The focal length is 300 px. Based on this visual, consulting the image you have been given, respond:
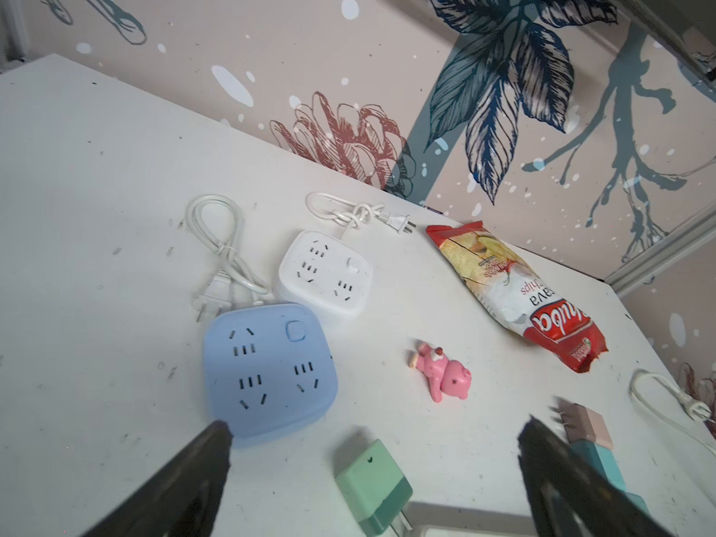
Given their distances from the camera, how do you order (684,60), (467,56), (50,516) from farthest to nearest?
(467,56) > (684,60) > (50,516)

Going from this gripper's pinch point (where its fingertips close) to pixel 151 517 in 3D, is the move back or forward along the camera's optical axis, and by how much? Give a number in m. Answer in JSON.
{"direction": "back", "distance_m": 0.029}

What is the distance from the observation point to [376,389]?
0.996 feet

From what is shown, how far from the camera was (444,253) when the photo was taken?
46.9 cm

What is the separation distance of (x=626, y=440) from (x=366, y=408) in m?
0.394

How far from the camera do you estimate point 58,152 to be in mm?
325

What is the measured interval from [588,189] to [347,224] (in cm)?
50.7

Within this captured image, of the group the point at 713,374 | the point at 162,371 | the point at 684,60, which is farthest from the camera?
the point at 713,374

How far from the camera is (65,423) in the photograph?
20.5 centimetres

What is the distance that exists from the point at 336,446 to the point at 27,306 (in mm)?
253

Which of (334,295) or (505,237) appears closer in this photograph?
(334,295)

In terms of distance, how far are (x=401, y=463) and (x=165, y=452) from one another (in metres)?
0.183

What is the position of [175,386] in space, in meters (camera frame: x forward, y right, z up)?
(0.239, -0.137, -0.084)

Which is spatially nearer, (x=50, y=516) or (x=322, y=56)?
(x=50, y=516)

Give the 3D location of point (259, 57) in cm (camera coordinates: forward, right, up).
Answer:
(43.3, -13.9, 28.3)

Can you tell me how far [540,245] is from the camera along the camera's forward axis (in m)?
0.674

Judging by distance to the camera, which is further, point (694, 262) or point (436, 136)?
point (694, 262)

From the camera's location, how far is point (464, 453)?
0.297m

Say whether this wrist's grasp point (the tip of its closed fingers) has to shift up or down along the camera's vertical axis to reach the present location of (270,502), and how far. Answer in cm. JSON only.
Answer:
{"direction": "down", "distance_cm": 10.5}

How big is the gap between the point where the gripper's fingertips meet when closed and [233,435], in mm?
155

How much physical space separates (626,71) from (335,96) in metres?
0.454

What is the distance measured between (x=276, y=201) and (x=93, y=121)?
0.221 meters

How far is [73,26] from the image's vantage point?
409 millimetres

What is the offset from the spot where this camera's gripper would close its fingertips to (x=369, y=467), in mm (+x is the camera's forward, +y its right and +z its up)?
(138, 5, -93)

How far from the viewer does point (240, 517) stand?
0.686ft

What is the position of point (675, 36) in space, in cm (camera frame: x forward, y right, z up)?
(29.0, 33.0, 22.5)

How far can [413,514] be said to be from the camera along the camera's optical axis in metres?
0.249
